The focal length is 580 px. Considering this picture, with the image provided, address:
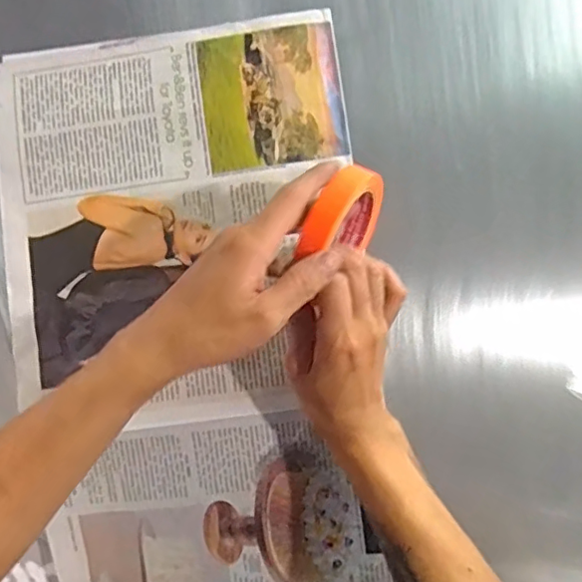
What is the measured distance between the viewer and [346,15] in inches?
18.90

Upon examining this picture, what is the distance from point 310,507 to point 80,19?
443 millimetres

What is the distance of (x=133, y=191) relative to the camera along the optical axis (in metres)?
0.470

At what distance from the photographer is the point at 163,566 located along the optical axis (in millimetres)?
476

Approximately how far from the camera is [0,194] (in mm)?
478

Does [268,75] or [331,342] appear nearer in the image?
[331,342]

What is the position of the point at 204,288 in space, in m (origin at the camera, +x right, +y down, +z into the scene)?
(-0.048, -0.001, 0.322)

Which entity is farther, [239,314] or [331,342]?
[331,342]

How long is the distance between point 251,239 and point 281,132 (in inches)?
6.72

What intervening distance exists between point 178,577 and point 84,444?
21.0 cm

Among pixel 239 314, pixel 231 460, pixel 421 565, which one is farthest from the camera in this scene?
pixel 231 460

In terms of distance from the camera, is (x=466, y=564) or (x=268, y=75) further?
(x=268, y=75)

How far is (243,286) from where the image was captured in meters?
0.320

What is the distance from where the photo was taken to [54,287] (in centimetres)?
46.8

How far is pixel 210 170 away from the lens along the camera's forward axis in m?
0.466

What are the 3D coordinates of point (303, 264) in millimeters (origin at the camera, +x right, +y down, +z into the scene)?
(7, -16, 341)

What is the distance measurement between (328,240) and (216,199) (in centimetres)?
14.5

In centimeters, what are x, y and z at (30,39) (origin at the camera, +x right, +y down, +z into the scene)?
(-22.1, -21.4, 49.0)

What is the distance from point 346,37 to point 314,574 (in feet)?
1.437

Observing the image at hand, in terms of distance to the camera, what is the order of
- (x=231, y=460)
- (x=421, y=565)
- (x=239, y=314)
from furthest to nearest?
(x=231, y=460), (x=421, y=565), (x=239, y=314)

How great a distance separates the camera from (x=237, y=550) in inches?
18.36

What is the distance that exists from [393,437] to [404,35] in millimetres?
325

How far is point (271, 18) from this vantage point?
1.549 ft
